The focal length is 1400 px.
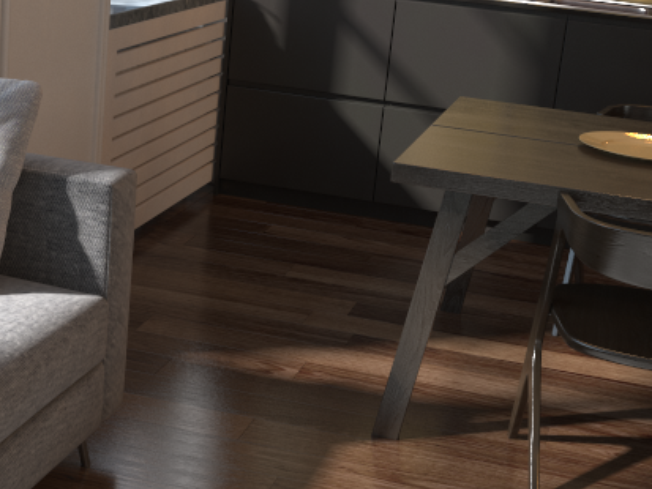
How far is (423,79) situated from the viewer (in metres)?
5.26

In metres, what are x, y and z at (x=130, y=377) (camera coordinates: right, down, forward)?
(-0.51, 0.35, 3.60)

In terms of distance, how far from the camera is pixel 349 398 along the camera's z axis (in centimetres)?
362

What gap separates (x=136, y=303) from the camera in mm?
4180

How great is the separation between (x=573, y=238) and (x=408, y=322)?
53 centimetres

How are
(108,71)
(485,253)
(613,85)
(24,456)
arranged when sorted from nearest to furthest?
(24,456) < (485,253) < (108,71) < (613,85)

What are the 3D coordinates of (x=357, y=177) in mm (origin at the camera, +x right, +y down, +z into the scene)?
(121, -258, 5415)

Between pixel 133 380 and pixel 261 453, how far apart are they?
1.67 feet

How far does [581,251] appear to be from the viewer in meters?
2.95

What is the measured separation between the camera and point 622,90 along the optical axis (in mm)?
5106

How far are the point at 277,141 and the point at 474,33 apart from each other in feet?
2.85

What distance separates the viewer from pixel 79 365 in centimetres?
283

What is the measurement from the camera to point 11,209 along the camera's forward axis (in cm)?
296

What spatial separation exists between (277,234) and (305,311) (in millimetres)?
870

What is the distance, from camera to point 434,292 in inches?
131

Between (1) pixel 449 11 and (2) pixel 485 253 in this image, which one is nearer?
(2) pixel 485 253

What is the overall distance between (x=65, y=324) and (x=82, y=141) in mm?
1516

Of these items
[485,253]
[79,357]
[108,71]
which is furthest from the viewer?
[108,71]

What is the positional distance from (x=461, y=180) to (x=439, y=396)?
0.74m

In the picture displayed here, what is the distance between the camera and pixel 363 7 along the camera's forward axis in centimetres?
525

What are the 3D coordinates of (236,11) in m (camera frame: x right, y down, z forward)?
(-0.35, -0.89, 5.37)

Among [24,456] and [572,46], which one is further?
[572,46]

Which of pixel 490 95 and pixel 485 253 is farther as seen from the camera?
pixel 490 95
